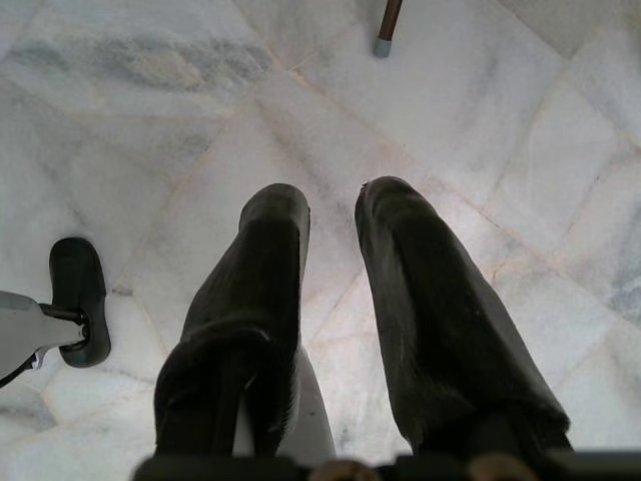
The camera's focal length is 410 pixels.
Operator: Give the depth of the point at column 34, row 316 relative to the camera.
Robot: Close to 0.455 meters.
Operator: In this picture, how far from the camera is the point at column 614, row 216?
Robot: About 0.681 meters.
Operator: How far is the point at column 114, row 20 from where the picture was taken?
Robot: Somewhere near 0.601 meters.
Operator: Let me check the distance from the point at column 95, row 363 to the point at column 34, row 316.
Robot: It's about 0.177 meters.
Operator: Depth estimate for the point at column 95, row 363, please.
Robot: I'd estimate 0.600 meters.
Operator: From the camera, how far is the point at column 152, row 52?
Robot: Approximately 0.606 meters.
Operator: is the point at column 213, row 120 closer than 0.4 meters to the camera
Write 1 for yes and 0 for no.
Robot: 0
